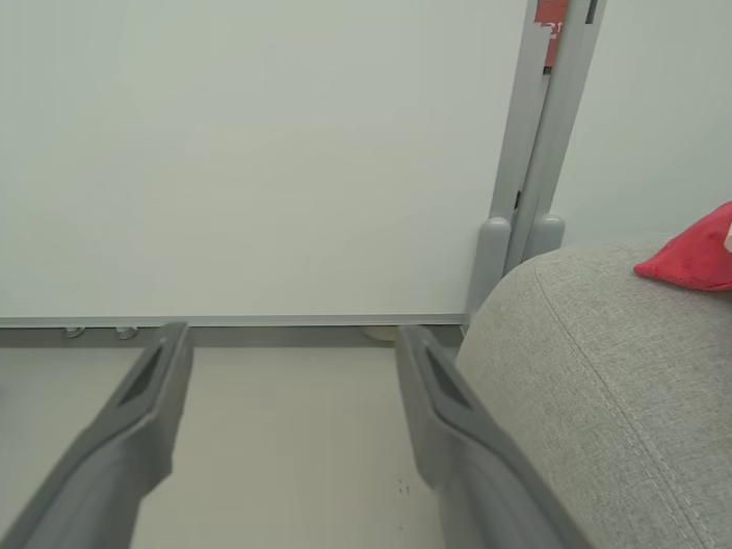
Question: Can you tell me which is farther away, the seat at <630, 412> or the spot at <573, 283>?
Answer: The spot at <573, 283>

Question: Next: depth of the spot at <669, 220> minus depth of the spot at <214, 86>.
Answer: 16 centimetres

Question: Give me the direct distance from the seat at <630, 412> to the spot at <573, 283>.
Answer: 12 centimetres

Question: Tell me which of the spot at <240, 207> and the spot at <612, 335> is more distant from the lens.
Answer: The spot at <240, 207>

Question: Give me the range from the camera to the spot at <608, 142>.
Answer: 68 centimetres

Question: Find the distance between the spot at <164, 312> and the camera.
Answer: 75 centimetres

